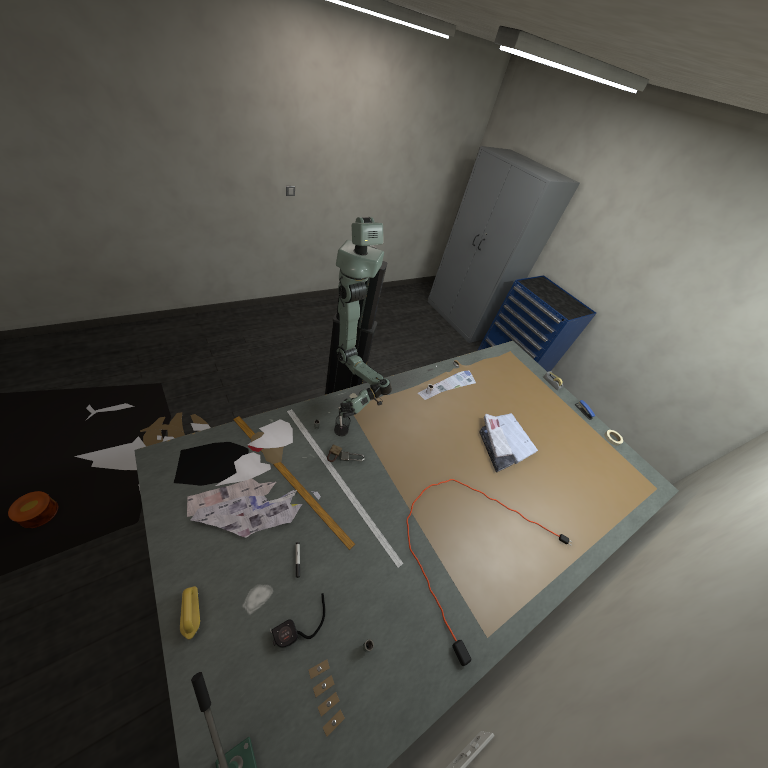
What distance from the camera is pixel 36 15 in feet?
6.000

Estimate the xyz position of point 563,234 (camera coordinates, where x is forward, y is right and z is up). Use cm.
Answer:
(326.6, 175.2, 145.9)

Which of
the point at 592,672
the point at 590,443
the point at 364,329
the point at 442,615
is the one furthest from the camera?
the point at 590,443

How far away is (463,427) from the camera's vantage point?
2.098 metres

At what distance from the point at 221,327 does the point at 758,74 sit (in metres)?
3.674

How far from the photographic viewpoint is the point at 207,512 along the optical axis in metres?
1.462

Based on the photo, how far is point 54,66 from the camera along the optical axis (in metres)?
1.975

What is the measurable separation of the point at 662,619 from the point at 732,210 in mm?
2790

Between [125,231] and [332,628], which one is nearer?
[332,628]

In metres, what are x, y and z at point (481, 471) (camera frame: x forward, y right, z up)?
(1.902, 0.554, -0.497)

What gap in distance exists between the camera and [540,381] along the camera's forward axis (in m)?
2.570

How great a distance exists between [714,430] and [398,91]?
3.906 meters

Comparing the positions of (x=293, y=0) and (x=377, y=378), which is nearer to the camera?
(x=377, y=378)

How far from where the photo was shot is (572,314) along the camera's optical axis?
3082mm

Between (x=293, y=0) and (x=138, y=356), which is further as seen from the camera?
(x=138, y=356)

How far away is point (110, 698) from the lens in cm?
157.8

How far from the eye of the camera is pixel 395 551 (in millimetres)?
1516

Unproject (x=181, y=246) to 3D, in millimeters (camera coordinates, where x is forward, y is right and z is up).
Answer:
(2983, -1805, 1226)

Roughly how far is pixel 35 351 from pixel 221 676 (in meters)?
3.130

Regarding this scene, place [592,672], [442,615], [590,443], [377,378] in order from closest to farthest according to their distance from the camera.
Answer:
[592,672] → [442,615] → [377,378] → [590,443]

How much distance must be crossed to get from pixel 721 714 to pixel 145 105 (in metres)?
3.682

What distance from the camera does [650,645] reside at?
863mm

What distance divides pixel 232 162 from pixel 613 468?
362.5cm
